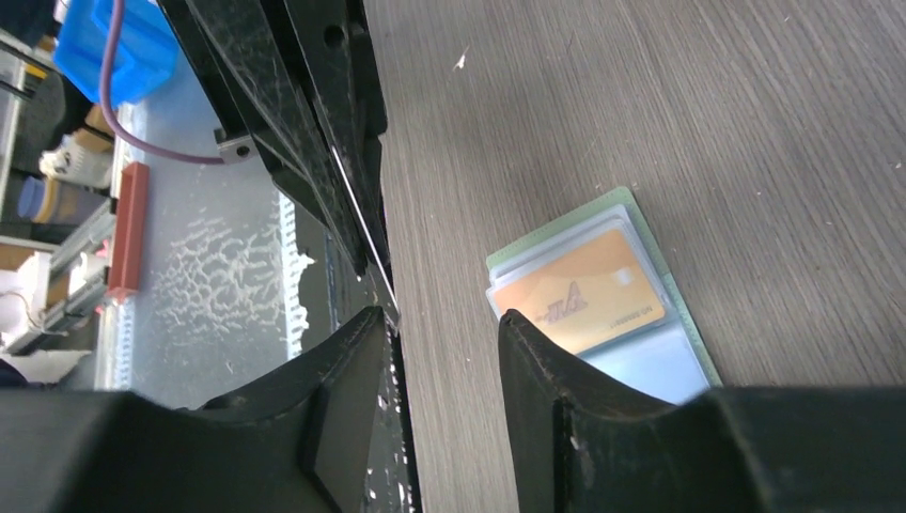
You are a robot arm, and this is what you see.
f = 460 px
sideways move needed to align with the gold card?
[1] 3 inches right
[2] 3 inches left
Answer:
1
